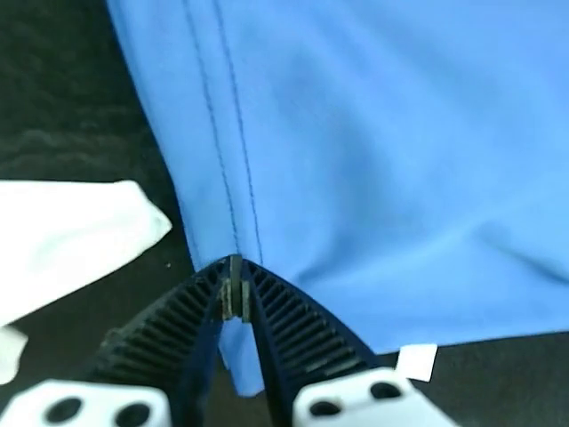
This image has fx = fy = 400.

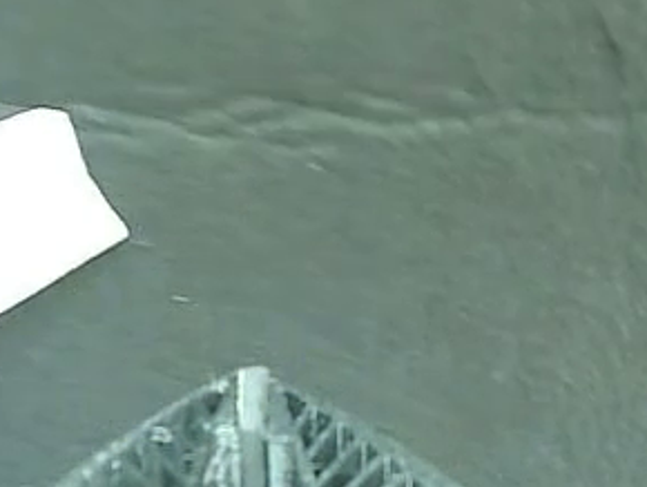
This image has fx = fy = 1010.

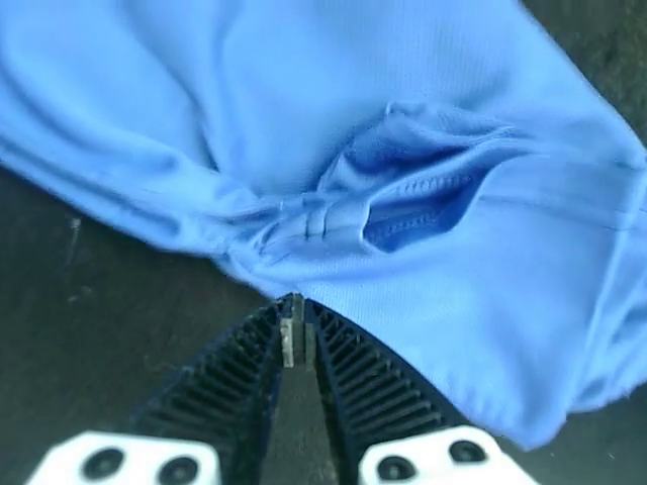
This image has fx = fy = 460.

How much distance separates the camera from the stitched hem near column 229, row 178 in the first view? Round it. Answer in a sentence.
The photo places the stitched hem near column 229, row 178 in the first view at a depth of 13 cm.
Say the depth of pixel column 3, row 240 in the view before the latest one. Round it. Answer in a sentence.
The depth of pixel column 3, row 240 in the view before the latest one is 25 cm.
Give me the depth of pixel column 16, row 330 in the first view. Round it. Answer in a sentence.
Judging by eye, pixel column 16, row 330 in the first view is 16 cm from the camera.
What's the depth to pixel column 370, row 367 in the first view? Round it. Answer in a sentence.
The photo places pixel column 370, row 367 in the first view at a depth of 8 cm.
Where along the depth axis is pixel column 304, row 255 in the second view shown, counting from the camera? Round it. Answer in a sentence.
Along the camera's viewing axis, pixel column 304, row 255 in the second view shown is 26 cm out.
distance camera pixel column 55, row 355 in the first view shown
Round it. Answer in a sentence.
The z-distance from the camera to pixel column 55, row 355 in the first view shown is 17 cm.
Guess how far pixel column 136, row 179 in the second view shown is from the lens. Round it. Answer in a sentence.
Seen from the camera, pixel column 136, row 179 in the second view shown lies at a depth of 25 cm.
